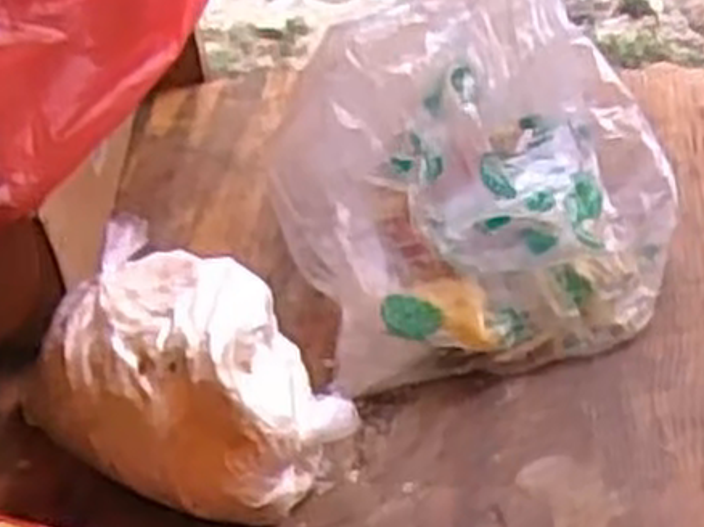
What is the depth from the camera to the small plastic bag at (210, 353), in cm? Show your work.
Edges: (59, 303), (323, 469)
Physical span across the view ≈ 16.5 cm
Apparent span = √((323 - 59)² + (469 - 303)²) = 312 px
Focal length ≈ 1280 px
Depth = focal length × physical span / apparent span = 1280 × 16.5 / 312 = 67.7 cm
